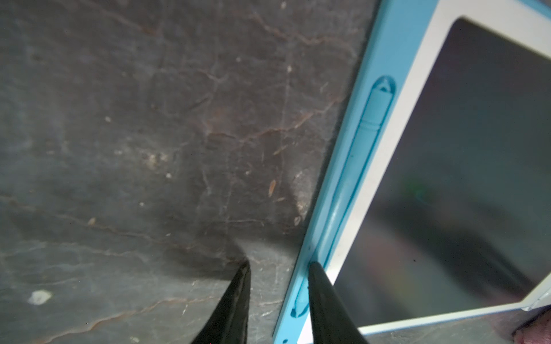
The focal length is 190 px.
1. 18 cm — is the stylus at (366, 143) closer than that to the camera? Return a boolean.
True
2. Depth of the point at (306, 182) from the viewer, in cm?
8.1 cm.
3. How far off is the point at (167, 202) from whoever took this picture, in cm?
7.1 cm.
